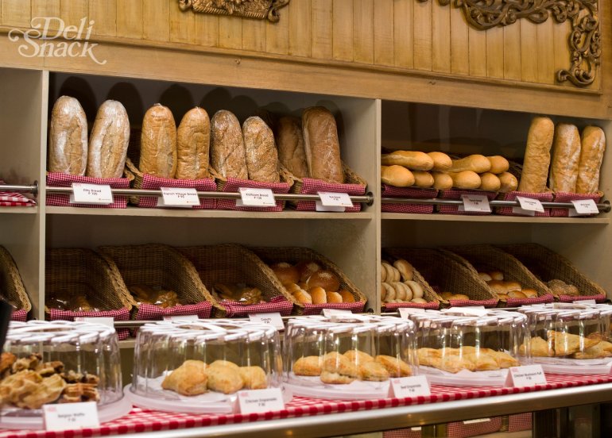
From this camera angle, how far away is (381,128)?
10.9 ft

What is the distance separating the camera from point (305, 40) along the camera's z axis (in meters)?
2.88

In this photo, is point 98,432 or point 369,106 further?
point 369,106

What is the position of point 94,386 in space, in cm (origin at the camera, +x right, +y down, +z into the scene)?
(-39, 31, 141)

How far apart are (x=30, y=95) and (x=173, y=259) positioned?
833mm

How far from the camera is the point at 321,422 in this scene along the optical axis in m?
1.47

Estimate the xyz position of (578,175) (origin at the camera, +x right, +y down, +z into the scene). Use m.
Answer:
(1.26, -0.20, 3.55)

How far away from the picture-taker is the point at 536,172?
344 centimetres

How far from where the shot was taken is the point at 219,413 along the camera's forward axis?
4.73ft

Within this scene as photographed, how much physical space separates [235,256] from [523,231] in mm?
1622

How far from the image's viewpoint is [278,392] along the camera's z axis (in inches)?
59.1

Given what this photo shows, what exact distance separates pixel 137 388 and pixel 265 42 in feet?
5.29

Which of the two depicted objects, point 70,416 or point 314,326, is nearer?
point 70,416

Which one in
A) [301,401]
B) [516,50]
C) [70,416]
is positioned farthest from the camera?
[516,50]

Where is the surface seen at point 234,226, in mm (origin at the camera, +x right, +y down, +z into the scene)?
(-307, 33, 3316)

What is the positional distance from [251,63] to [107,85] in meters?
0.58

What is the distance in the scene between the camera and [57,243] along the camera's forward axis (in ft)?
9.81

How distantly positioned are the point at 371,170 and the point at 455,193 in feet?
1.36

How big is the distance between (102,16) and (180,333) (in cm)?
145

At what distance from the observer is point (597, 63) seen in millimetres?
3504

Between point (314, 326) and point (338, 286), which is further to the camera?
point (338, 286)

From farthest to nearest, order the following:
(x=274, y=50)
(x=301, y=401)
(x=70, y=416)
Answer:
(x=274, y=50) → (x=301, y=401) → (x=70, y=416)

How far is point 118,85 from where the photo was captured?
9.75 ft
